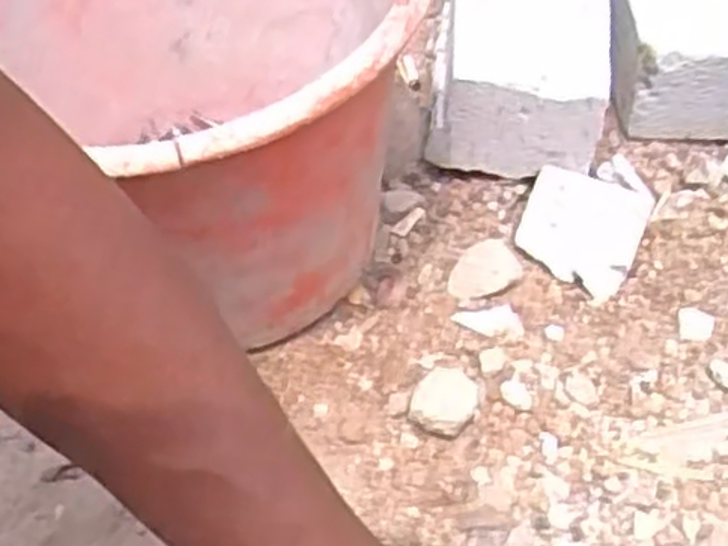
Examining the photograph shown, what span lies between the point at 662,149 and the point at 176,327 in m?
0.460

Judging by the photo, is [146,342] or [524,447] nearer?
[146,342]

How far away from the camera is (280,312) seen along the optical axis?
1.832ft

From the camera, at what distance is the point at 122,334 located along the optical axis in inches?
11.70

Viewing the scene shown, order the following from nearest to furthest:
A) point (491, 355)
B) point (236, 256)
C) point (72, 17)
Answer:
1. point (236, 256)
2. point (491, 355)
3. point (72, 17)

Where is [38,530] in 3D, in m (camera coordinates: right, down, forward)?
(-0.170, 0.134, 0.503)

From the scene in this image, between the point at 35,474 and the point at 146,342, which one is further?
the point at 35,474

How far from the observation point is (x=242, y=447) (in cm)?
31.1

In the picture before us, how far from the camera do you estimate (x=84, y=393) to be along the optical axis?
29.7 cm

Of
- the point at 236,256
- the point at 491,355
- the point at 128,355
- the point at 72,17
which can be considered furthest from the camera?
the point at 72,17

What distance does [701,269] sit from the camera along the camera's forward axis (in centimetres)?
60.2

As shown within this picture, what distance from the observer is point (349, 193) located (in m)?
0.518

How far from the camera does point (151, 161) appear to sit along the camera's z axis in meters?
0.400

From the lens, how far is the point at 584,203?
60.9cm

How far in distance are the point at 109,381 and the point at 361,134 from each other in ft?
0.725

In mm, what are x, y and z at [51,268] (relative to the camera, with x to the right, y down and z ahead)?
(-90, -1, 283)

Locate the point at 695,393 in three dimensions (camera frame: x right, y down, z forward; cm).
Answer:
(18.9, 6.9, 55.2)

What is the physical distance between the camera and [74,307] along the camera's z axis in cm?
28.8

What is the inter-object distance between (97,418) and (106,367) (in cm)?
1.8

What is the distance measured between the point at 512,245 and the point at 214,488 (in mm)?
353

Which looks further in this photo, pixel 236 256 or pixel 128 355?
pixel 236 256

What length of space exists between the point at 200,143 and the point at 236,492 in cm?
15.4

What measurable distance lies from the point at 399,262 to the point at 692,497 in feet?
0.744
